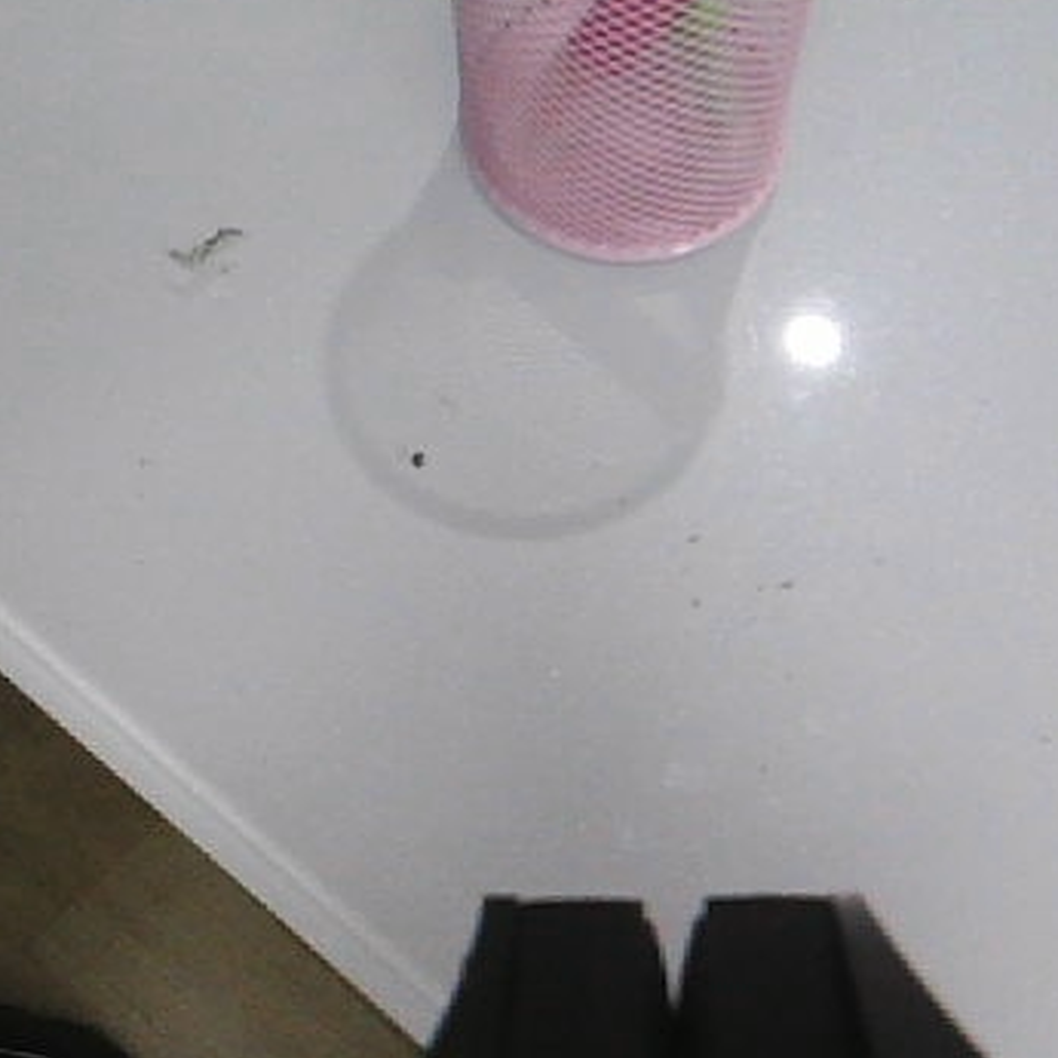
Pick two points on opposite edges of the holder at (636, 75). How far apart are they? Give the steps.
True span ~ 7.3 cm
Edge pixels: (461, 84), (792, 84)
Apparent span = 792 - 461 = 331 px
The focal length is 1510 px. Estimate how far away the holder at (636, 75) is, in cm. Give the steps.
Distance = focal length * true span / apparent span = 1510 * 7.3 / 331 = 33.3 cm
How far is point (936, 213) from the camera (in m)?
0.38
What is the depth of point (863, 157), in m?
0.38
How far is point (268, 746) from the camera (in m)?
0.32
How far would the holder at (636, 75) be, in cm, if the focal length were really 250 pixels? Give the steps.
Distance = focal length * true span / apparent span = 250 * 7.3 / 331 = 5.5 cm
